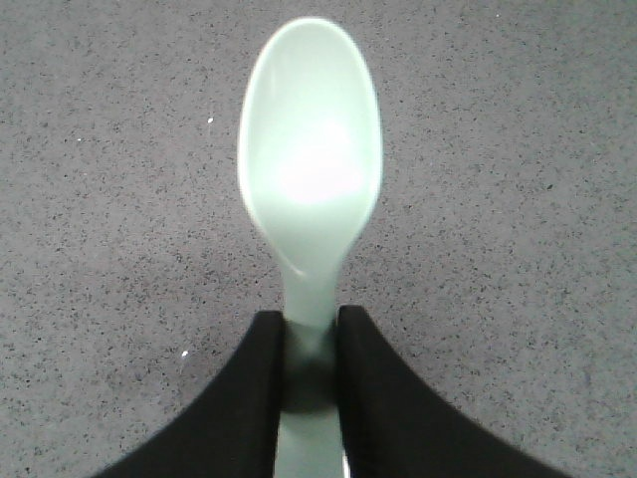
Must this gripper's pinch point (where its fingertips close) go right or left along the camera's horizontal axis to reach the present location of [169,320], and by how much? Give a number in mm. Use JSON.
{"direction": "left", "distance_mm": 106}

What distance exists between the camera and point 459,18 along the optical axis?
49.8 cm

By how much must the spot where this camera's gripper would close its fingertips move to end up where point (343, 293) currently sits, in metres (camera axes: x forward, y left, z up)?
(0.271, -0.028, -0.030)

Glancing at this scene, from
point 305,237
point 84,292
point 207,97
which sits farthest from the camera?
point 207,97

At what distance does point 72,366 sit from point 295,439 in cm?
30.6

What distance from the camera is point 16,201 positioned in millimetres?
408

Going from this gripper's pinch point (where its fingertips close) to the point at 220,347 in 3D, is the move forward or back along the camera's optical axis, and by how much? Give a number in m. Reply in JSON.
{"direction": "forward", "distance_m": 0.253}

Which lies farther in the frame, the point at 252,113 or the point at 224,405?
the point at 252,113

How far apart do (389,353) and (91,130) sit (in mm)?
410

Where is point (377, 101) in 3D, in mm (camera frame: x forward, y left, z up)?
(459, -65, 108)

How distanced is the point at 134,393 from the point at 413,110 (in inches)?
13.09

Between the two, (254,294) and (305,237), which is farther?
(254,294)

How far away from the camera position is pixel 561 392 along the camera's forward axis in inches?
14.65

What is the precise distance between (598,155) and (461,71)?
145mm

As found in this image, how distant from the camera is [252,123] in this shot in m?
0.152

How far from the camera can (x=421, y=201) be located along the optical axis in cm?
42.4

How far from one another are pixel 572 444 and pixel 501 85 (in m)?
0.311

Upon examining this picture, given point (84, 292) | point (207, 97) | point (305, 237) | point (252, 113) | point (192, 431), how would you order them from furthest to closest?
point (207, 97) → point (84, 292) → point (252, 113) → point (305, 237) → point (192, 431)

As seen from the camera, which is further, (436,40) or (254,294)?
(436,40)

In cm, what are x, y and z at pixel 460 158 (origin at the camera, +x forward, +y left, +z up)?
(44.0, -13.6, 5.2)

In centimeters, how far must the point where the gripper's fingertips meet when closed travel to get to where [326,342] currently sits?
0.8

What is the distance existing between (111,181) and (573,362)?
0.396m

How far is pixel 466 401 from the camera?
0.368 meters

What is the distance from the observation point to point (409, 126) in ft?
1.477

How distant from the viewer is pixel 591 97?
0.470 meters

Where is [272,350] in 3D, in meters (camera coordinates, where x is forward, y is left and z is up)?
(0.095, 0.007, -0.026)

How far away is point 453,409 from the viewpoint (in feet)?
0.245
